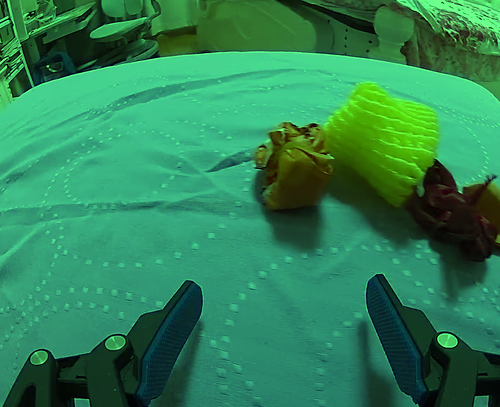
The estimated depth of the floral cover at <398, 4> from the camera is 42.1 cm.
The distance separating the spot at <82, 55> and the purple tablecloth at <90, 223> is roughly 269.3 cm.
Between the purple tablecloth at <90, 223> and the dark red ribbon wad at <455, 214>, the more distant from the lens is the purple tablecloth.
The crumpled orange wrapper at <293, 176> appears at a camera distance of 14.1 cm.
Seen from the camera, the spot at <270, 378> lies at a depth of 10.3 cm.
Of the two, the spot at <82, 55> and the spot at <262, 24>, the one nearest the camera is the spot at <262, 24>.
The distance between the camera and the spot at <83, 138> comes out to 23.2 cm.
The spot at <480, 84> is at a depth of 77.9 cm.
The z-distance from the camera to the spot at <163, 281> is 13.7 cm.
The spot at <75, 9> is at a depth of 158.5 cm.
